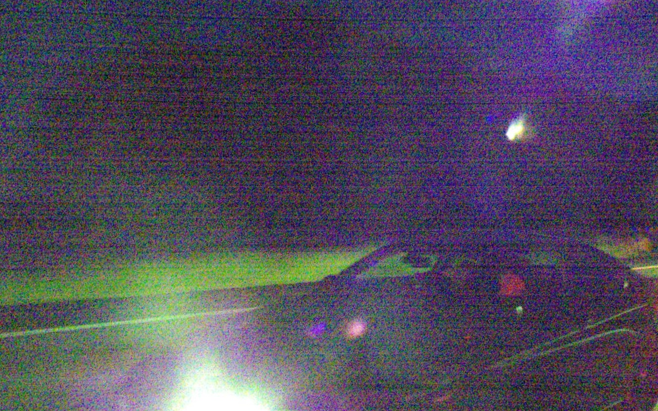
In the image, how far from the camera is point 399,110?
28.3 meters

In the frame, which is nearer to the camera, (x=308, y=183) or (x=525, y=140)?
(x=308, y=183)

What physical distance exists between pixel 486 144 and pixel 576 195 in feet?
23.5

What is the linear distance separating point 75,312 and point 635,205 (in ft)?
126

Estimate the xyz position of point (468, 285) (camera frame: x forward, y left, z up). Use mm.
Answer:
(5065, -1276, -708)

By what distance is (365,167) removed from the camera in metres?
27.9

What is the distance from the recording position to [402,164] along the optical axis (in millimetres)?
27186

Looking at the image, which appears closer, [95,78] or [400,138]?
[95,78]

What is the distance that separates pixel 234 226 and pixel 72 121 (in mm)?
7815

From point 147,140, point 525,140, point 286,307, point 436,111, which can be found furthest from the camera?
point 525,140

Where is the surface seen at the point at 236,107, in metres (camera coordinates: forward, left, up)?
(25.50, 3.95, 4.09)

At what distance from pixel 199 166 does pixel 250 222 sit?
10.1ft

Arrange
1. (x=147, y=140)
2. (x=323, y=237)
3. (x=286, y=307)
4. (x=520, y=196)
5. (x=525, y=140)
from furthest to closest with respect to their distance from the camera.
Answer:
(x=525, y=140) > (x=520, y=196) > (x=323, y=237) > (x=147, y=140) > (x=286, y=307)

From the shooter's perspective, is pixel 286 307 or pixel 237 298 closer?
pixel 286 307

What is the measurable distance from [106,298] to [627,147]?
4195cm

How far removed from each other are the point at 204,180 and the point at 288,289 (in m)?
12.3

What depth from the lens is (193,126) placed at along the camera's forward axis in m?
23.4

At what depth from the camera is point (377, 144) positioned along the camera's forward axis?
25.9 metres

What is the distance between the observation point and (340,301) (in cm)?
1091

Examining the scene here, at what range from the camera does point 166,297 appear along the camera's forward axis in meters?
11.6

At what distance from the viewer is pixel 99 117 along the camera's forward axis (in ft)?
82.4

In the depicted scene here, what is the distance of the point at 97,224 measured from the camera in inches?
904

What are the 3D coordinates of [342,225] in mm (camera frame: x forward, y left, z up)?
(26719, -683, -881)
